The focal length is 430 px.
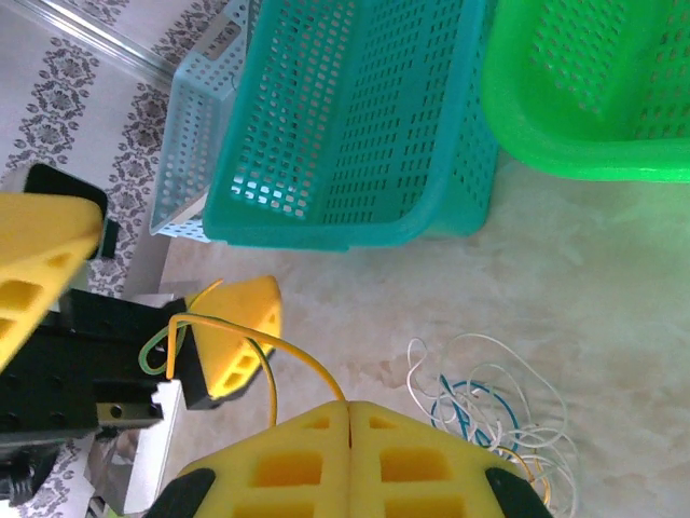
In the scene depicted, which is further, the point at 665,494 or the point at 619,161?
the point at 665,494

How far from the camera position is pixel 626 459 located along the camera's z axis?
0.693 ft

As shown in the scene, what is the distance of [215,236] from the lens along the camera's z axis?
0.362m

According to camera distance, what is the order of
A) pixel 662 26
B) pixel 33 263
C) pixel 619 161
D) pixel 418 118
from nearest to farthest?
pixel 33 263, pixel 619 161, pixel 662 26, pixel 418 118

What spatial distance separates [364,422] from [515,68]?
0.198 meters

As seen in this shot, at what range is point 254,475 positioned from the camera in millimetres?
66

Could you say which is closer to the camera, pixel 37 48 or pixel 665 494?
pixel 665 494

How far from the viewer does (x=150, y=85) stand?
0.766 metres

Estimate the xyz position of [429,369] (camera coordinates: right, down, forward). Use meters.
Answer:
(0.060, 0.076, 0.304)

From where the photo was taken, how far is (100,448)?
0.588 metres

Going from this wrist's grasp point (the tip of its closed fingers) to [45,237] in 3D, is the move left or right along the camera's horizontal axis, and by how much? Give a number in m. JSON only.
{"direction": "left", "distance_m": 0.083}

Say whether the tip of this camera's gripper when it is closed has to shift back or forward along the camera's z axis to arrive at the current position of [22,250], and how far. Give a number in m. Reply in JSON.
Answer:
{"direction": "forward", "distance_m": 0.018}

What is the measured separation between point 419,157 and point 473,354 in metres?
0.170

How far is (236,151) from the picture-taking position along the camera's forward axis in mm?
397

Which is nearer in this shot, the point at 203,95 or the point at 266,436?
the point at 266,436

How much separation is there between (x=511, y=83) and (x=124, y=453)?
58.5cm

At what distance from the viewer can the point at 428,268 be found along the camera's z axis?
328 millimetres

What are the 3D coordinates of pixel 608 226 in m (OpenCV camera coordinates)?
(0.153, -0.022, 0.245)

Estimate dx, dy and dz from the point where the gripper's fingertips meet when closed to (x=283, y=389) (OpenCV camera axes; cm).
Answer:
(-6.1, 8.7, 31.9)

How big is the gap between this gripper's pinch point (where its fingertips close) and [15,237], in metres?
0.100

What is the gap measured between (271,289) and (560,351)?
0.561 ft

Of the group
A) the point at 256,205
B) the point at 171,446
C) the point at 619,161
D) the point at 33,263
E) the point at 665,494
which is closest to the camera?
the point at 33,263

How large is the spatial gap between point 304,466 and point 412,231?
0.154 m

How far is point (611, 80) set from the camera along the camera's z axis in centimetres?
24.6

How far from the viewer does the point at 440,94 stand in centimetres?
36.0

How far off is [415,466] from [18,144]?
0.777m

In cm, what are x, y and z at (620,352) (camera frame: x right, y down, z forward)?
(14.7, 4.7, 22.5)
